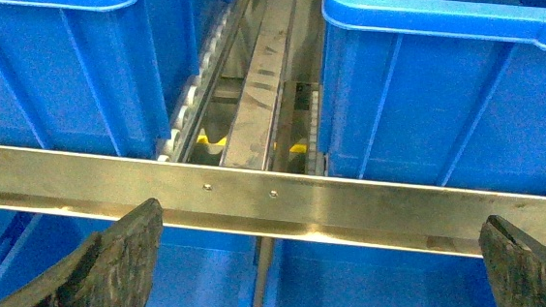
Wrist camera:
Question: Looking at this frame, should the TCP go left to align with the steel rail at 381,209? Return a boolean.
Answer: false

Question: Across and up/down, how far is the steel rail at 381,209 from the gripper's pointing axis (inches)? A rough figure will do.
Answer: right by 3 inches; down by 5 inches

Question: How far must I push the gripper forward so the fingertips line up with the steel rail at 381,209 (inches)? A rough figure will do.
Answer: about 6 inches

